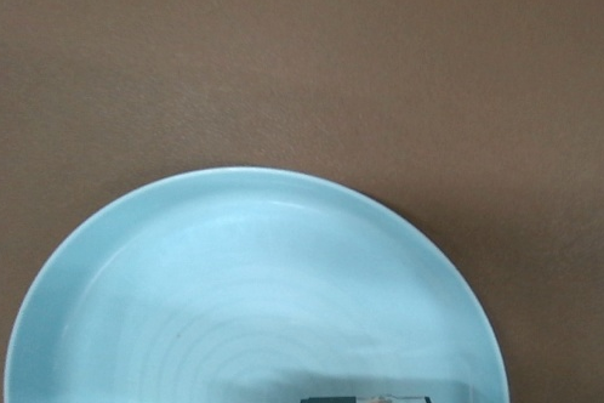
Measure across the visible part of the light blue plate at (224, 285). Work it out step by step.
True span ≈ 16.7 cm
Edge pixels: (10, 345), (480, 307)
Span in pixels = √((480 − 10)² + (345 − 307)²) = 472 px
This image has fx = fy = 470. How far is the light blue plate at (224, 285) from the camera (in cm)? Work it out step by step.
Depth = focal length × true span / span in pixels = 470 × 16.7 / 472 = 16.6 cm
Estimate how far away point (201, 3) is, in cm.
16.4
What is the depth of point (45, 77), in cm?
17.0
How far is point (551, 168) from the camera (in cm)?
16.9
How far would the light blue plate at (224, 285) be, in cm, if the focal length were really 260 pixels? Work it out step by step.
Depth = focal length × true span / span in pixels = 260 × 16.7 / 472 = 9.2 cm
